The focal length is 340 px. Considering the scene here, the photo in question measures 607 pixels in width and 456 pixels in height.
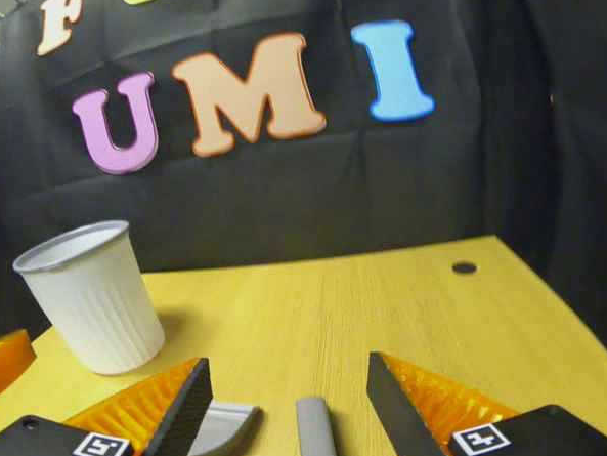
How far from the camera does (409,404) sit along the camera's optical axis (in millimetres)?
85

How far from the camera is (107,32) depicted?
0.472 meters

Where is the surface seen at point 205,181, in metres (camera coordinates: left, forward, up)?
(0.166, 0.555, 0.092)

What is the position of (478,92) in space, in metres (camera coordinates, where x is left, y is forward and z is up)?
(-0.308, 0.490, 0.270)

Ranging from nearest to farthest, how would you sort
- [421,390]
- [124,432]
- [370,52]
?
[124,432] → [421,390] → [370,52]

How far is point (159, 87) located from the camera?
1.672ft

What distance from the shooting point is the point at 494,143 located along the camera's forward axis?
51.6cm

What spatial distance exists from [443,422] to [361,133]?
1.665ft

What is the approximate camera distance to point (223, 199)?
56.4 cm

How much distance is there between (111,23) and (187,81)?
25.4 cm

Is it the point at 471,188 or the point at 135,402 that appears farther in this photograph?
the point at 471,188

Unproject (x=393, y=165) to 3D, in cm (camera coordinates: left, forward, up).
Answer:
(-14.8, 53.2, 11.7)

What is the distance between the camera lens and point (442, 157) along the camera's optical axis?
1.720 ft

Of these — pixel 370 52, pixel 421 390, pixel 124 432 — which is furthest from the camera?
pixel 370 52

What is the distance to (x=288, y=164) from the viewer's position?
0.540 meters

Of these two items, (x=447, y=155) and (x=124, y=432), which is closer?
(x=124, y=432)

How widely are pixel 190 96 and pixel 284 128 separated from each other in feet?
0.569

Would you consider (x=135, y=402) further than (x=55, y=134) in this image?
No

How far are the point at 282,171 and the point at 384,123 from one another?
19.0 cm

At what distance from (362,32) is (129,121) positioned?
44.3cm

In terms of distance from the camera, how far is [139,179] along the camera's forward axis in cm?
55.9

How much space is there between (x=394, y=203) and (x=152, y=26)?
57.2 cm

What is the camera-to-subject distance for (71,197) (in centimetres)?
57.6
